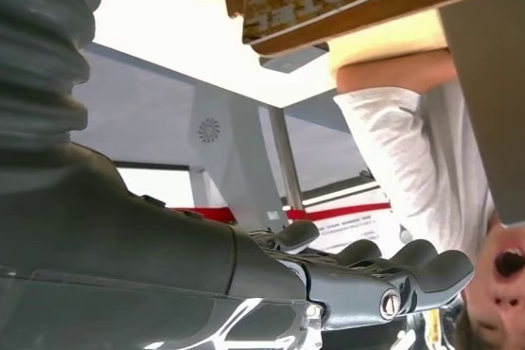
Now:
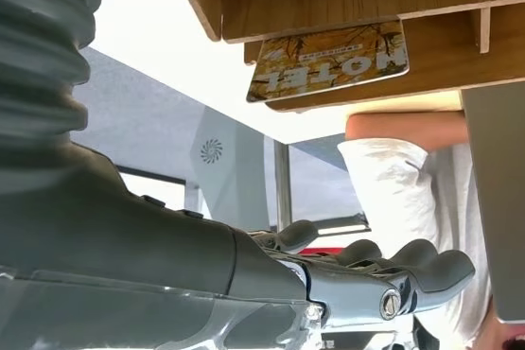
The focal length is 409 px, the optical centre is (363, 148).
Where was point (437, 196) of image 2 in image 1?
[431, 136]
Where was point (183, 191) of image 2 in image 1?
[188, 177]
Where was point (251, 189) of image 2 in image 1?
[254, 162]
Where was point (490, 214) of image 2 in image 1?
[483, 133]
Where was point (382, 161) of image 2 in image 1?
[377, 110]
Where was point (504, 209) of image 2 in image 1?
[495, 126]
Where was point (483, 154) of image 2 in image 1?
[470, 79]
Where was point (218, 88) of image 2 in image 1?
[204, 60]
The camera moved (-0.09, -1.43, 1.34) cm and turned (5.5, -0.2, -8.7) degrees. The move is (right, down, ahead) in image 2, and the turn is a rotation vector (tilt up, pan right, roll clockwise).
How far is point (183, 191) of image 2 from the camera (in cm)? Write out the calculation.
Same point in image 1: (188, 177)
Lens distortion: small
With the camera's turn undone = (188, 177) rotated by (-5.5, 0.2, 8.7) degrees = (183, 190)
Parallax in y = 190 − 191 = -1 px, too small to triangulate
Estimated depth ≈ 352.0 cm
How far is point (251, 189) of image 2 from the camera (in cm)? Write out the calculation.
Same point in image 1: (254, 162)
Lens distortion: small
With the camera's turn undone = (254, 162) rotated by (-5.5, 0.2, 8.7) degrees = (251, 185)
Parallax in y = 185 − 189 = -4 px, too small to triangulate
Estimated depth ≈ 145.5 cm
